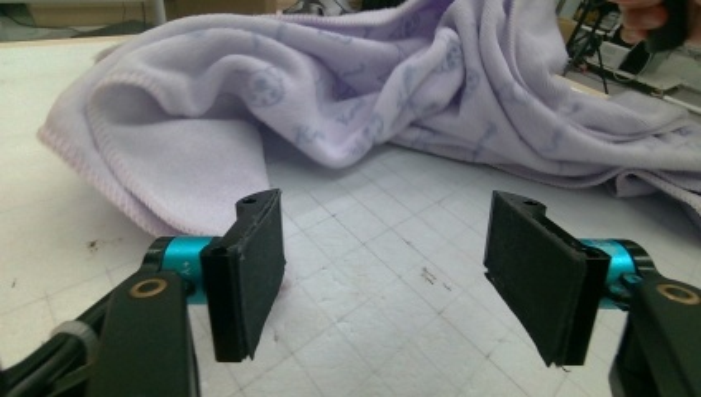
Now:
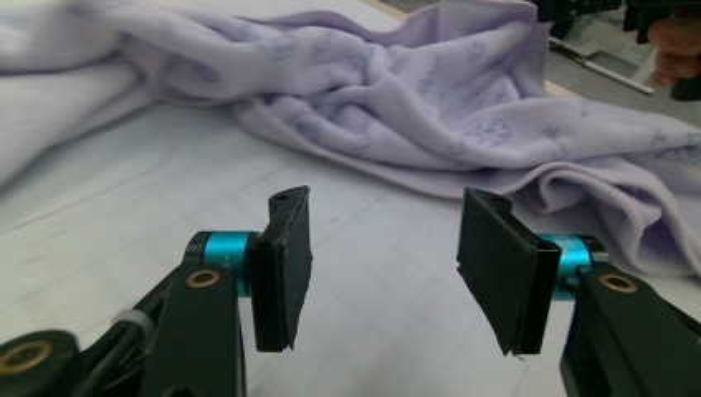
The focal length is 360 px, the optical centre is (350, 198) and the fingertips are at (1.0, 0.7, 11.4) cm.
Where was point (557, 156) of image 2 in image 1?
[635, 163]
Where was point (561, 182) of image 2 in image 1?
[637, 179]
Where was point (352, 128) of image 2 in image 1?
[471, 133]
